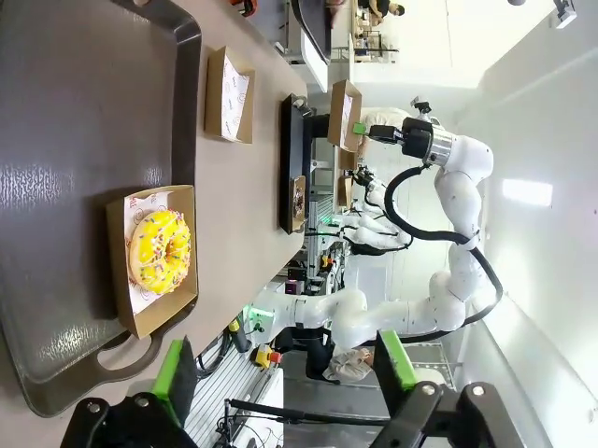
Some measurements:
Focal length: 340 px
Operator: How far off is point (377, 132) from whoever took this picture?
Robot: The depth is 28.6 in.
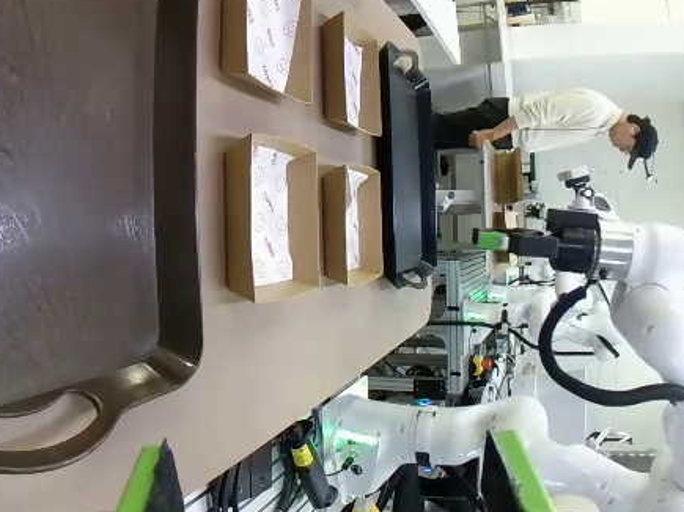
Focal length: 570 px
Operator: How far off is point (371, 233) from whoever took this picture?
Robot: The depth is 32.2 in.
